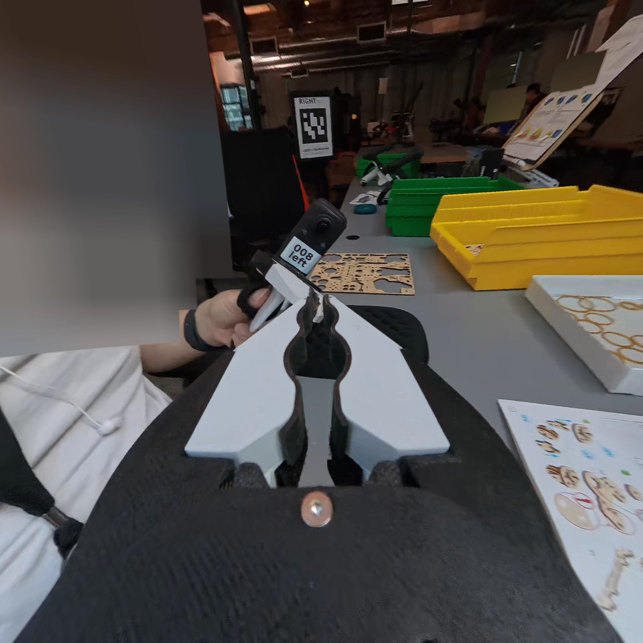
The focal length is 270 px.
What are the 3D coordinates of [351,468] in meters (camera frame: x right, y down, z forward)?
(0.024, 0.118, 0.215)

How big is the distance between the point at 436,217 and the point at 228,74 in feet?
20.897

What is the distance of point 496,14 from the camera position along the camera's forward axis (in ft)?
15.009

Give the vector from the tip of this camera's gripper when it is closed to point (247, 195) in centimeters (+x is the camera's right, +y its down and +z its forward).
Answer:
(-38.1, -63.6, 123.7)

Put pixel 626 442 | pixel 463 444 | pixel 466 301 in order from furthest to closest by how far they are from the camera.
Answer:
pixel 466 301, pixel 626 442, pixel 463 444

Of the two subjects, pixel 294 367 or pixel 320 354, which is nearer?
pixel 294 367

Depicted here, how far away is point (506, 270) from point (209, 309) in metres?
0.410

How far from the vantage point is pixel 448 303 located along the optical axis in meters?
0.400

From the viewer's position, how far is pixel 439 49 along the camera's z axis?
4.929 meters

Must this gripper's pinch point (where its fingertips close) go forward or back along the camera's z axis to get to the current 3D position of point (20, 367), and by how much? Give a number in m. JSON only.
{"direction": "forward", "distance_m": 0.065}

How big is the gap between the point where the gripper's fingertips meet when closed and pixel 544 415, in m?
0.239

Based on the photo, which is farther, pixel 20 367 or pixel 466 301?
pixel 466 301

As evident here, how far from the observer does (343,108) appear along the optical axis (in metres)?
4.894

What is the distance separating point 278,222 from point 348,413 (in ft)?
5.124

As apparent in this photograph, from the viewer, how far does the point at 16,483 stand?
0.600ft

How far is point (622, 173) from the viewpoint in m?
2.136

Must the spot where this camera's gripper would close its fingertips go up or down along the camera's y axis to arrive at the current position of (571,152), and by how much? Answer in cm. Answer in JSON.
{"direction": "up", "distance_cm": 191.2}

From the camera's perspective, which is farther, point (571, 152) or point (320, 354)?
point (571, 152)

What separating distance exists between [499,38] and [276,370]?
746.7 cm

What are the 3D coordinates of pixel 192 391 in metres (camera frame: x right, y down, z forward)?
(-0.038, 0.021, 0.080)

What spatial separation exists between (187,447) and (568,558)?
0.226 meters

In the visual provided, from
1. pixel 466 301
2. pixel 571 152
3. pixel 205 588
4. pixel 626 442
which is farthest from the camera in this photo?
pixel 571 152

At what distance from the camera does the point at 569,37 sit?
14.080ft

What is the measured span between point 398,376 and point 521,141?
1.324 m

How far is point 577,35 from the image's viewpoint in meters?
4.200

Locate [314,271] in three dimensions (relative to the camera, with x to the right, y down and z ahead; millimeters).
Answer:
(-14, -96, 515)

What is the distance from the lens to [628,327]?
0.329m
